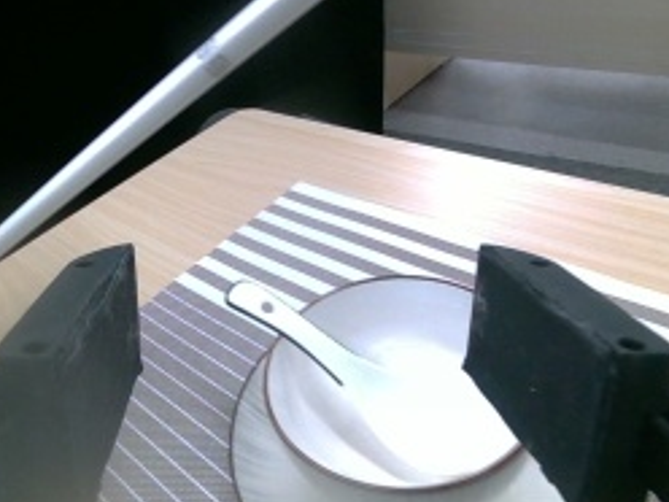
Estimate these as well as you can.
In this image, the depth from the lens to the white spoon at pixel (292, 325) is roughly 275 millimeters.
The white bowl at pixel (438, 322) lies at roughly 291 millimeters from the camera.
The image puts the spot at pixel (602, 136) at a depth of 1728 millimeters.
